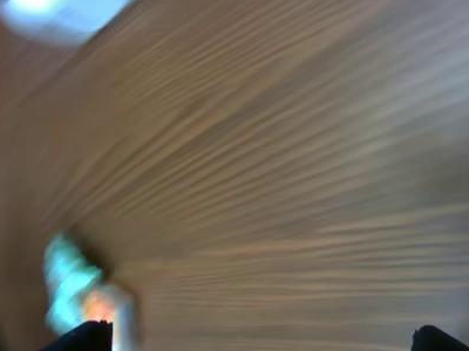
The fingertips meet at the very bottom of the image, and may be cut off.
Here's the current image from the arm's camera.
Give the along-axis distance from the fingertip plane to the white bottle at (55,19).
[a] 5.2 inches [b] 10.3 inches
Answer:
b
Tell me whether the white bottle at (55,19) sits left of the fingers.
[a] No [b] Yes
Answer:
b
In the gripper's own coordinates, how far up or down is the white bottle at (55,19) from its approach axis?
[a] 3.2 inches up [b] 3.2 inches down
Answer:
a
